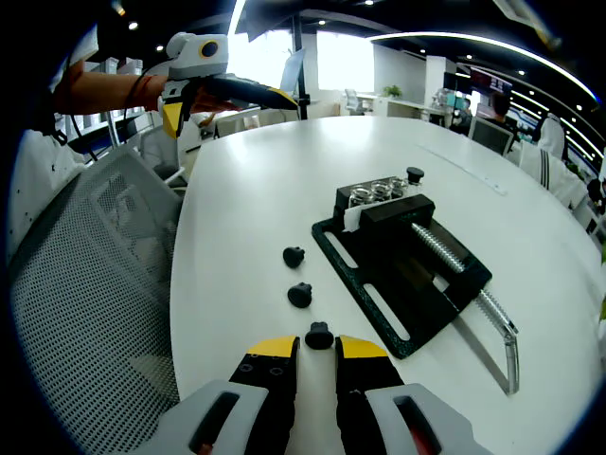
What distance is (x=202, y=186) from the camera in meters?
0.318

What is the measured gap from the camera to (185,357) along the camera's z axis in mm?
113

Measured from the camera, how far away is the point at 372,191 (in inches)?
6.83

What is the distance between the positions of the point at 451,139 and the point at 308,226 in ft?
2.629

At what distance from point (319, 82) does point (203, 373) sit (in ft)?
17.203

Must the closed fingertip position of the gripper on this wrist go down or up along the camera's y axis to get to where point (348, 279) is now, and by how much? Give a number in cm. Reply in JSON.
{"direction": "up", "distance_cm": 3.1}

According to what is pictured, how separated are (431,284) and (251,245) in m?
0.168

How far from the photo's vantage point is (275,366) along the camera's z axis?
0.070 meters

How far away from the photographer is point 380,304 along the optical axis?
0.143m

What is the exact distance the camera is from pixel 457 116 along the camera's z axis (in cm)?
258.6

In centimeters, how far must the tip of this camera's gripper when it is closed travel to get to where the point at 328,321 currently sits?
1.5

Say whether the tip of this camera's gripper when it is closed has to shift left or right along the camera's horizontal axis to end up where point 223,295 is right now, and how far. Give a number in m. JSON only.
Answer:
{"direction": "left", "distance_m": 0.080}

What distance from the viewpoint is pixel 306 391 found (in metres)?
0.102

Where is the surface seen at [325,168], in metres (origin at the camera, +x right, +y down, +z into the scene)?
(0.023, -0.126, 0.332)

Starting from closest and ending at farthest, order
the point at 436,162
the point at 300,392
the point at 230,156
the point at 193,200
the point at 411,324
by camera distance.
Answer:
1. the point at 300,392
2. the point at 411,324
3. the point at 193,200
4. the point at 436,162
5. the point at 230,156

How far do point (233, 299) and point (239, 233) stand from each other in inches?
3.31

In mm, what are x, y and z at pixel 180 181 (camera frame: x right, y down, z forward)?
(-864, -391, 1071)

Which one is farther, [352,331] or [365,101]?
[365,101]

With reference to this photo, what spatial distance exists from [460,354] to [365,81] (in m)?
5.757

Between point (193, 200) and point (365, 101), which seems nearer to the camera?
point (193, 200)

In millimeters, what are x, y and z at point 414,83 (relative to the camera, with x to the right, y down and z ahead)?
(2943, -4539, 3900)

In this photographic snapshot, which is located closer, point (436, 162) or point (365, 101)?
point (436, 162)

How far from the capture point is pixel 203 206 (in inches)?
10.42

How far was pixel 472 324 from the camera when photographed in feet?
0.392

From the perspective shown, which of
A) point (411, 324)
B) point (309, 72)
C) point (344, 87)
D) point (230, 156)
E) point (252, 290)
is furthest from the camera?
point (344, 87)

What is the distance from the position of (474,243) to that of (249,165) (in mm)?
400

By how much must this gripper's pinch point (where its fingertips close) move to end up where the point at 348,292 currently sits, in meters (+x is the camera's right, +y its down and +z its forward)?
(0.025, -0.021, 0.031)
